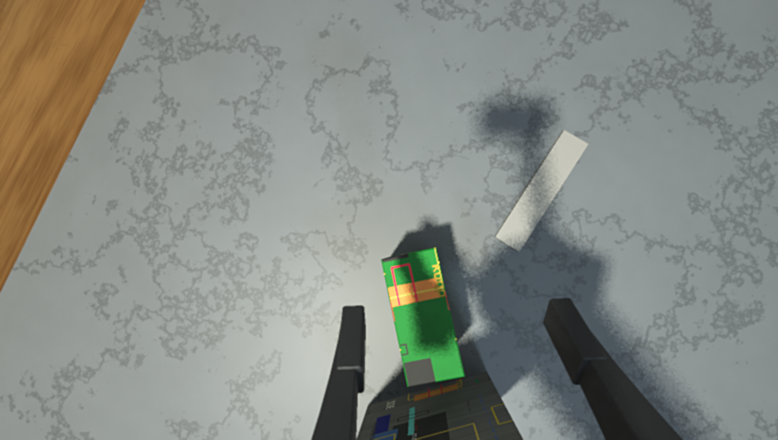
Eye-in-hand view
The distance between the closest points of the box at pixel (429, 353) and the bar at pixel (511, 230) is 2.1 in.
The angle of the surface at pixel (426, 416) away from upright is 0 deg.
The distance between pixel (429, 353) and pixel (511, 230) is 5.1 in.
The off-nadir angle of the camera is 6 deg.
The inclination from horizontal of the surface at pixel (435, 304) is 0 deg.
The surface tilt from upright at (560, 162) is 90 deg.
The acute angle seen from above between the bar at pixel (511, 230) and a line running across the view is 57 deg.
